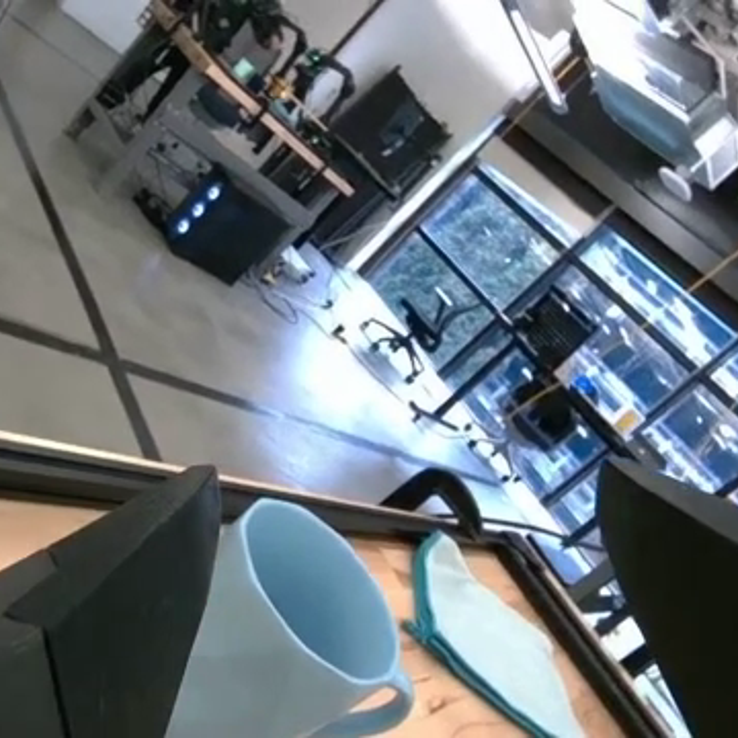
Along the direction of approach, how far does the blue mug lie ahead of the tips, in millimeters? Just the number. 89
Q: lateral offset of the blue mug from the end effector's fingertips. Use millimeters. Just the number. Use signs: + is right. -28
